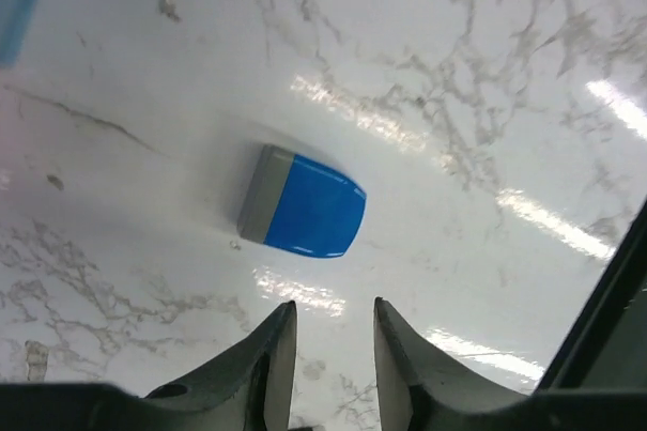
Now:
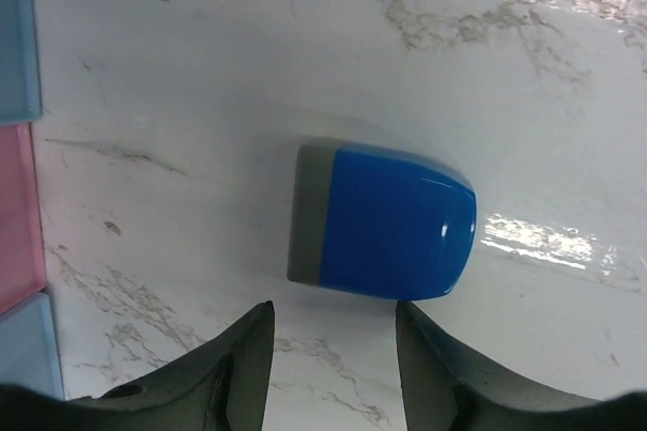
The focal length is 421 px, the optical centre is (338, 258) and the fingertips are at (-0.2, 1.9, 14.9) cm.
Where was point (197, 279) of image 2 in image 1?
[134, 240]
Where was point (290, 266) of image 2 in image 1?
[242, 229]
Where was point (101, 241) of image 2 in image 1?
[34, 192]
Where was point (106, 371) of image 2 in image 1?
out of view
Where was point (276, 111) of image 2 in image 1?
[243, 122]
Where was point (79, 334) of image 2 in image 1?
out of view
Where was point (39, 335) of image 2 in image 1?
out of view
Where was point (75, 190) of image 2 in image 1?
[23, 140]
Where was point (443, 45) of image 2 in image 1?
[352, 109]
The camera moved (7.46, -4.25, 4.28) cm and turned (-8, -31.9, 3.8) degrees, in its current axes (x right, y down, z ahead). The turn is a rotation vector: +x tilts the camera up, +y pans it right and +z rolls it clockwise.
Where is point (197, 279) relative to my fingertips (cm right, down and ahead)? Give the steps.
In image 1: (134, 240)
Lens distortion: small
With the camera's turn undone = (134, 240) rotated by (8, 31.9, -3.8) degrees = (379, 189)
Parallax in x = 379 - 197 = 182 px
Pixels from centre = 379 - 338 = 41 px
Depth = (focal length * move right - pixels from centre * move ahead) / parallax = (421 * 7.46 - 41 * 4.28) / 182 = (3140.66 - 175.48) / 182 = 2965.18 / 182 = 16.3 cm
Right of the camera = (x - centre x) * depth / focal length = (197 - 338) * 16.3 / 421 = -5.5 cm
Down from the camera = (y - centre y) * depth / focal length = (279 - 258) * 16.3 / 421 = 0.8 cm
Offset = (right, down, depth) - fingertips = (-5.5, 0.8, 16.3) - (-0.2, 1.9, 14.9) = (-5.3, -1.1, 1.4) cm
Between the fingers? no
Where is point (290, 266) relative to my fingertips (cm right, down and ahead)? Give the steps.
In image 1: (242, 229)
Lens distortion: small
With the camera's turn undone = (242, 229) rotated by (8, 31.9, -3.8) degrees = (480, 164)
Parallax in x = 480 - 290 = 190 px
Pixels from centre = 480 - 338 = 142 px
Depth = (focal length * move right - pixels from centre * move ahead) / parallax = (421 * 7.46 - 142 * 4.28) / 190 = (3140.66 - 607.76) / 190 = 2532.9 / 190 = 13.3 cm
Right of the camera = (x - centre x) * depth / focal length = (290 - 338) * 13.3 / 421 = -1.5 cm
Down from the camera = (y - centre y) * depth / focal length = (266 - 258) * 13.3 / 421 = 0.3 cm
Offset = (right, down, depth) - fingertips = (-1.5, 0.3, 13.3) - (-0.2, 1.9, 14.9) = (-1.3, -1.6, -1.6) cm
Between the fingers? no
